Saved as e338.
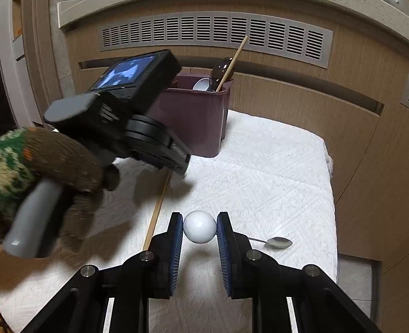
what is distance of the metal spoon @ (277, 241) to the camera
0.192 m

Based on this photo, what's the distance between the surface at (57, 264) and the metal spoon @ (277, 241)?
0.246 m

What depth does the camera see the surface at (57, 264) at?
0.151 m

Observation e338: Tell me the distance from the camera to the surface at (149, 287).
0.064 m

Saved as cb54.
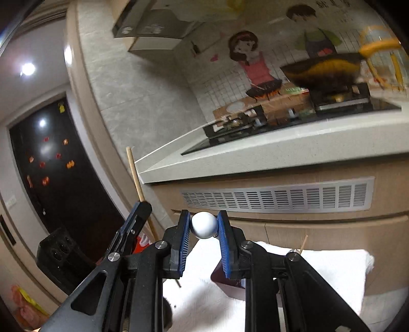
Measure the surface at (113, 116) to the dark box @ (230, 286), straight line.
0.770 m

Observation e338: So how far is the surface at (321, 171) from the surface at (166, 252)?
0.289 m

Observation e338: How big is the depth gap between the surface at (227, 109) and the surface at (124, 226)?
0.095 m

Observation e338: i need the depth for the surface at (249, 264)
0.073 m

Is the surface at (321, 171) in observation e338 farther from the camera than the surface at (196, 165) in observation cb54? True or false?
false

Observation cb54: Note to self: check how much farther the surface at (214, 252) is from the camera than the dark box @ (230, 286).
0.231 m

